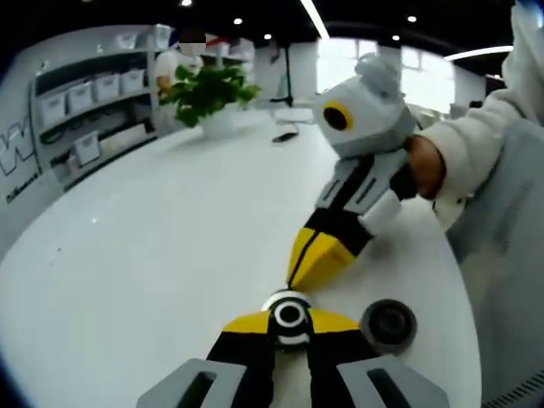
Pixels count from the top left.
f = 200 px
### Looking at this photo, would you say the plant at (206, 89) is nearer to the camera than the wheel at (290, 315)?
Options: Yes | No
No

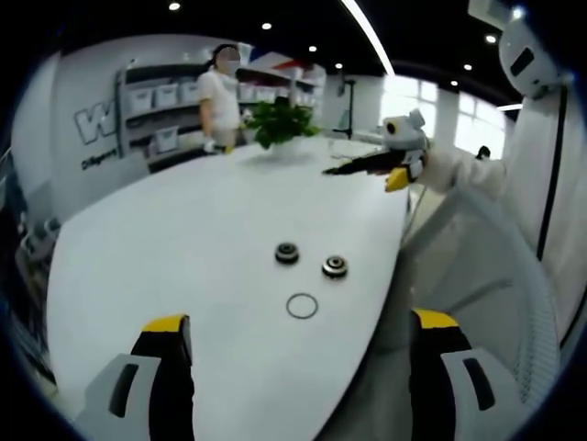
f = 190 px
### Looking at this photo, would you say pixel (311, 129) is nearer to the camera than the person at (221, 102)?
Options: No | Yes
Yes

